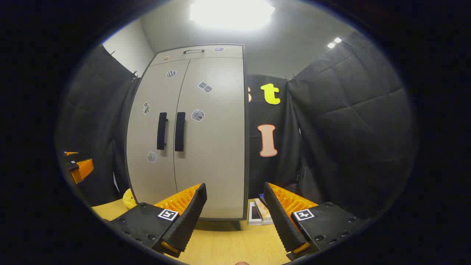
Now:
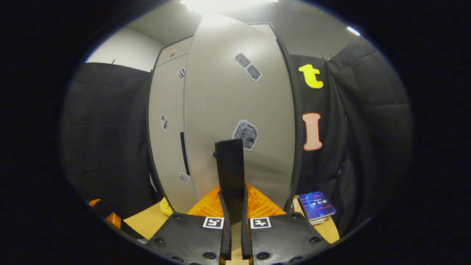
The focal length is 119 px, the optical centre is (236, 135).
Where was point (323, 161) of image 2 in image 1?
[280, 168]
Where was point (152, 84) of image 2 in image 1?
[142, 80]
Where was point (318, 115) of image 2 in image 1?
[273, 127]
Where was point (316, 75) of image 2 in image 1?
[275, 93]
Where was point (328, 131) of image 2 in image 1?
[283, 141]
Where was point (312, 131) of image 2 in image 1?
[268, 140]
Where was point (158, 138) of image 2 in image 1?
[137, 120]
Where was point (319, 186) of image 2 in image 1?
hidden
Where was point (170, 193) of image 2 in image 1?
[135, 177]
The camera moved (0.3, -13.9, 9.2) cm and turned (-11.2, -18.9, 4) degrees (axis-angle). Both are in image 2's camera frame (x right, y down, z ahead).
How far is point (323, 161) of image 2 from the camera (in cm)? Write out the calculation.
In image 1: (280, 168)
Lens distortion: too large to triangulate
Estimated depth: about 77.5 cm
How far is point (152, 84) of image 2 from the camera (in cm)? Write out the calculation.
In image 1: (142, 80)
Lens distortion: too large to triangulate
Estimated depth: about 35.6 cm
